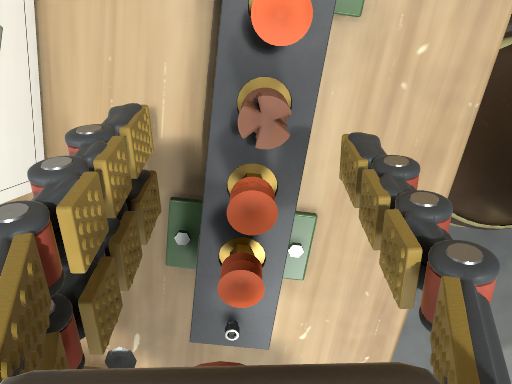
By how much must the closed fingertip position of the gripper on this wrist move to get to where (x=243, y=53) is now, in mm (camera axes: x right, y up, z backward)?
(-3, 67, -82)

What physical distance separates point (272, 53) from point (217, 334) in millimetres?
193

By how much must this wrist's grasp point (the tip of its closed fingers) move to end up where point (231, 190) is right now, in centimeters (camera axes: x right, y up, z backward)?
(-1.1, -0.4, -10.2)

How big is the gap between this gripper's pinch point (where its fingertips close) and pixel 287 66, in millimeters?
106

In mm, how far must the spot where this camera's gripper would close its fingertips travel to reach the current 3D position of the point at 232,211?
90

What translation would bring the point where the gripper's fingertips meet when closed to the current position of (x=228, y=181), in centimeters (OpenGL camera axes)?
(-1.3, 0.2, -11.9)

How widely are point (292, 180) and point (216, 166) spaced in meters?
0.045

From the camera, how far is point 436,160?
346 mm

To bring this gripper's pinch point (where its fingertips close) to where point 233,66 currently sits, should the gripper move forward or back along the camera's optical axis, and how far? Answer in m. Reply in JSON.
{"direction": "forward", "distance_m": 0.085}

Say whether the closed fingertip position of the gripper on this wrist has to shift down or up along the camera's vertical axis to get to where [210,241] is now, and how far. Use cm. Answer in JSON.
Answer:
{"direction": "down", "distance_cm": 3.5}

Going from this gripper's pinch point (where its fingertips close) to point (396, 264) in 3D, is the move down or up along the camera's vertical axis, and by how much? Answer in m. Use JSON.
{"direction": "down", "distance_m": 0.022}

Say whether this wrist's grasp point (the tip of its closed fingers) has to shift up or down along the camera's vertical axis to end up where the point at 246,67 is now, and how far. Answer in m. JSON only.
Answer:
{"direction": "up", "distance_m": 0.060}

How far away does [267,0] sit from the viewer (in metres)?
0.212

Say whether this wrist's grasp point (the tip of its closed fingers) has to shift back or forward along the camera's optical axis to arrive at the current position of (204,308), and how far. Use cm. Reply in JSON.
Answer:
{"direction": "forward", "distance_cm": 15.6}

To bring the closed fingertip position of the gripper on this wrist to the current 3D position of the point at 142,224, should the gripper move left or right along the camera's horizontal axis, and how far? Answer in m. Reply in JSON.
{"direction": "left", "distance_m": 0.036}

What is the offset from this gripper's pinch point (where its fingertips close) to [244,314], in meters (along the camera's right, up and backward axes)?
(-0.005, -0.087, -0.158)

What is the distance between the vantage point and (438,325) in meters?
0.098

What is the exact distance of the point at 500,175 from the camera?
33.41 inches

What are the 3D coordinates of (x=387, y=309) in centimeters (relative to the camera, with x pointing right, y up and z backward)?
(11.0, -9.8, -40.6)

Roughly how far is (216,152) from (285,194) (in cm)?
4.8
